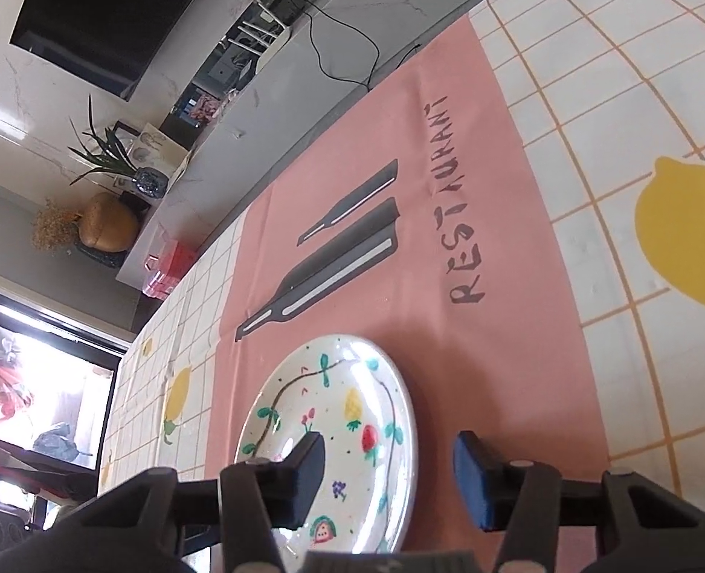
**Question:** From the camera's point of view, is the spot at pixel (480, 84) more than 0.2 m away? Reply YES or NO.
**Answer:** YES.

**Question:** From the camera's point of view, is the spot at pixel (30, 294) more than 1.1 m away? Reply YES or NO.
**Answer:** YES.

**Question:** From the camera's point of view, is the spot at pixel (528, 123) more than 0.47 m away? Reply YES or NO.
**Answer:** NO.

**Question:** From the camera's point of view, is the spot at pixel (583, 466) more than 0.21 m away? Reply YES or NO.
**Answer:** NO.

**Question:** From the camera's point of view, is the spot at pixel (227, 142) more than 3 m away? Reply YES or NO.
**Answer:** NO.

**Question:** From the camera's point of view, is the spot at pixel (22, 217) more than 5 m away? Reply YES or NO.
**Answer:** NO.

